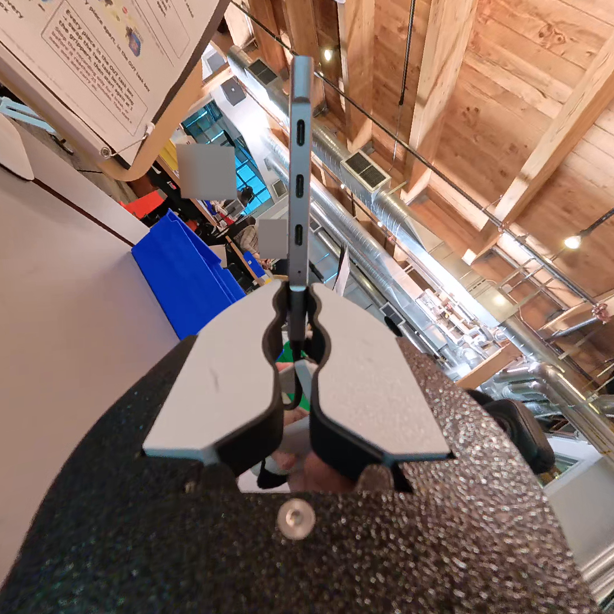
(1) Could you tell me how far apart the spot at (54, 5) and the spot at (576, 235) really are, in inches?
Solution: 157.3 inches.
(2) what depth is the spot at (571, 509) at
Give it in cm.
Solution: 312.0 centimeters.
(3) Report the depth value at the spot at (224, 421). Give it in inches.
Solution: 2.7 inches.
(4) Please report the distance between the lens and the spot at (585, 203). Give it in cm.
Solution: 276.6 centimeters.
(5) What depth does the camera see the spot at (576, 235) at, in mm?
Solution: 3057 millimeters.
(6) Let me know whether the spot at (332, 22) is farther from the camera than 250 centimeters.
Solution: Yes.
